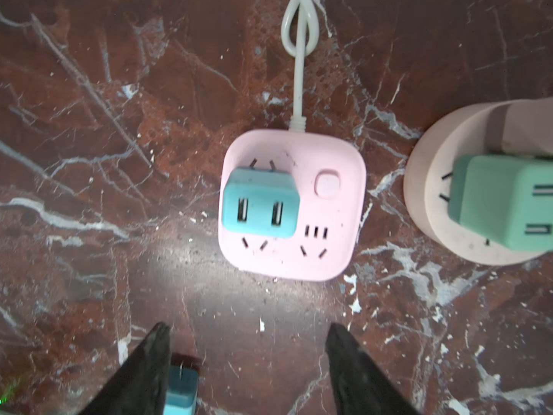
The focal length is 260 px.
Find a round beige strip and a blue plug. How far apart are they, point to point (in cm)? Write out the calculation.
Round beige strip: at (430, 178), depth ~ 16.9 cm
Blue plug: at (259, 209), depth ~ 13.4 cm
Offset across the image ~ 11.5 cm
Depth offset = 16.9 - 13.4 = 3.5 cm
Straight-line distance = sqrt(offset across the image**2 + depth offset**2) = sqrt(11.5**2 + 3.5**2) = 12.0 cm
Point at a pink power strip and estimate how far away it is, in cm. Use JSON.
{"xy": [325, 262], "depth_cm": 18.6}
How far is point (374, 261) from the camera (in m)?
0.213
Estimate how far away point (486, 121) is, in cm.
15.8
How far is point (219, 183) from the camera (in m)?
0.213
